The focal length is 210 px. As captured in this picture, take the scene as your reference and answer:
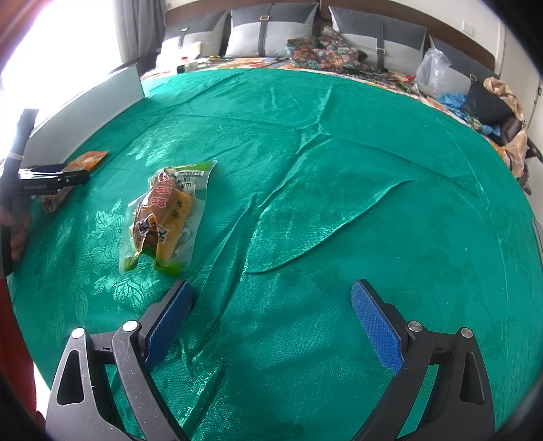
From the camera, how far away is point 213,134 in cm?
22.5

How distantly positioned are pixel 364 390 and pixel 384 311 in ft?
0.169

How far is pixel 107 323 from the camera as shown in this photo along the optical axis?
0.097 m

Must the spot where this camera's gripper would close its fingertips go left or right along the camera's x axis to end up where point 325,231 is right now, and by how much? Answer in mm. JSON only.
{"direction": "right", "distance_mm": 38}

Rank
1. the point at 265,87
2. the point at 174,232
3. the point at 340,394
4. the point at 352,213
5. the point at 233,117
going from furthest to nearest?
the point at 265,87, the point at 233,117, the point at 352,213, the point at 174,232, the point at 340,394

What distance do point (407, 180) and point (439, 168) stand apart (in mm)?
81

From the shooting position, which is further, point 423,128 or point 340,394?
point 423,128

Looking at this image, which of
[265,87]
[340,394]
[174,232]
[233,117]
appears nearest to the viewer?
[340,394]

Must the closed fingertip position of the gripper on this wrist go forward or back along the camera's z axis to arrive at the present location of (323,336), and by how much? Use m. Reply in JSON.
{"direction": "back", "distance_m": 0.030}

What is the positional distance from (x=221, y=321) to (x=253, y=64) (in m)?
1.073

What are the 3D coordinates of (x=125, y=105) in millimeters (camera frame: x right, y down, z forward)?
(-335, -276, 342)

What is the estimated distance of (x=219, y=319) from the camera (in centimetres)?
10.6

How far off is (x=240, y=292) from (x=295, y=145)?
156 millimetres

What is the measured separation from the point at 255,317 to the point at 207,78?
0.546 metres

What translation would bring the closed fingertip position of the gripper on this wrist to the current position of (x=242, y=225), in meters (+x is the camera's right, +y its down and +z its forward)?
(-0.020, -0.036, 0.016)

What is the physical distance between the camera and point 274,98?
0.960 ft

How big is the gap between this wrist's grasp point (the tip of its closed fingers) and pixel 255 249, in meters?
0.023

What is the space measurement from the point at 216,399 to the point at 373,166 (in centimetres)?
22.5

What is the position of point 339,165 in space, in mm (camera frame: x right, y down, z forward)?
(66, -55, 183)

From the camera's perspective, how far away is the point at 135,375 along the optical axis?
0.041m

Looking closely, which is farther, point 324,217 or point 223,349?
point 324,217

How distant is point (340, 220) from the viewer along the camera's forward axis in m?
0.145

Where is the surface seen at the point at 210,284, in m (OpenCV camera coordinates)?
(-0.035, 0.036, 0.119)

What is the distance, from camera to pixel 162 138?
0.231 m

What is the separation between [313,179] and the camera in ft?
0.563

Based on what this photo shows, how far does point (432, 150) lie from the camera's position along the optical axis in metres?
0.213
